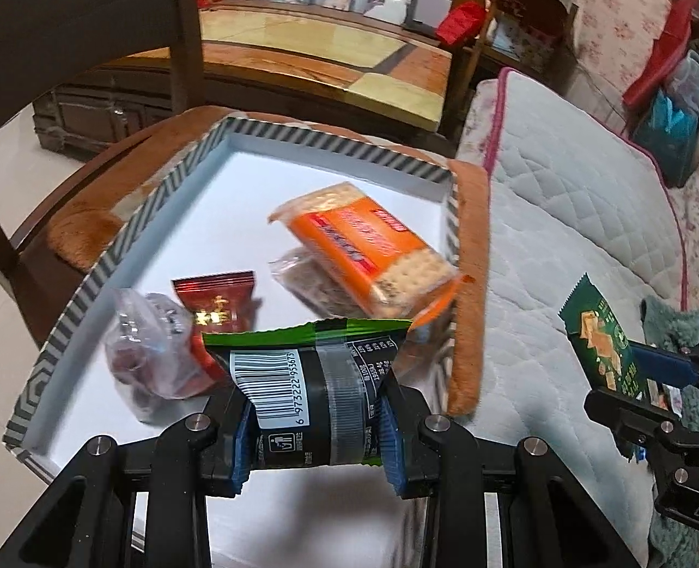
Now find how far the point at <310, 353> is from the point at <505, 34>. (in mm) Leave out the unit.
1609
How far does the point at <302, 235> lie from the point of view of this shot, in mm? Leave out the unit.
211
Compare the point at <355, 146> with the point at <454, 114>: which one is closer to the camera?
point at <355, 146>
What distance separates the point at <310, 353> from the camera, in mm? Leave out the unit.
99
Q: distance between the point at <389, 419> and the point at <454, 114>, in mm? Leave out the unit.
1567
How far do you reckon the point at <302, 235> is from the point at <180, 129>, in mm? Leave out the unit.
271
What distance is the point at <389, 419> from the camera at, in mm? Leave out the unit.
88
